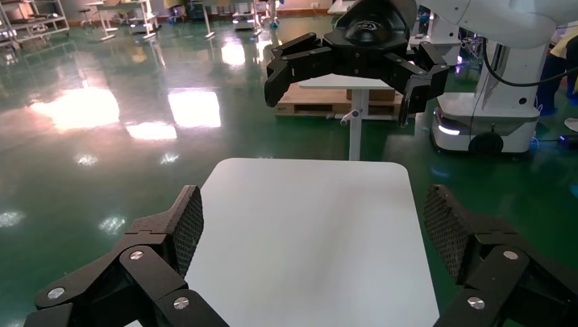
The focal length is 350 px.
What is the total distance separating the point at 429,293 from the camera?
0.658m

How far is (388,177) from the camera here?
0.986 metres

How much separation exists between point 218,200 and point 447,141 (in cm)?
197.4

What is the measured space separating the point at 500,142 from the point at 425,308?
2.021 metres

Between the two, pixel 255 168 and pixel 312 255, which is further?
pixel 255 168

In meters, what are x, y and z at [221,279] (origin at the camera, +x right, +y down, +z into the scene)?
(-0.130, 0.224, 0.667)

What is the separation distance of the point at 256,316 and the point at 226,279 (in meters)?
0.101

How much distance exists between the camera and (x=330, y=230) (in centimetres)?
79.5

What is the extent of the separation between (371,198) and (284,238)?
27.0 centimetres

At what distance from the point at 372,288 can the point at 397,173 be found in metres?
0.429

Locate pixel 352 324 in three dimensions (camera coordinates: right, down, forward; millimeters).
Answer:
(110, 279, 596)

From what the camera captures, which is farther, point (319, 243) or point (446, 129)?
point (446, 129)

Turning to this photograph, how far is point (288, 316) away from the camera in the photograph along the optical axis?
1.980 feet

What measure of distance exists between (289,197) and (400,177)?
330mm

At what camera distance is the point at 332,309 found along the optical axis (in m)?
0.619

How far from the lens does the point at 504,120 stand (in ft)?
7.159

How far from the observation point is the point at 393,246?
757mm

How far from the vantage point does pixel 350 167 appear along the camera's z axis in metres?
1.024

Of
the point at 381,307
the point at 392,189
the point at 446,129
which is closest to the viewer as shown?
the point at 381,307

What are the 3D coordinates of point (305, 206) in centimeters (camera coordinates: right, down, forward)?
(4.0, 10.7, 86.2)

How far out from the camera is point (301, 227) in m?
0.798

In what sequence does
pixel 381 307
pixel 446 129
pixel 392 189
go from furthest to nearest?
pixel 446 129, pixel 392 189, pixel 381 307
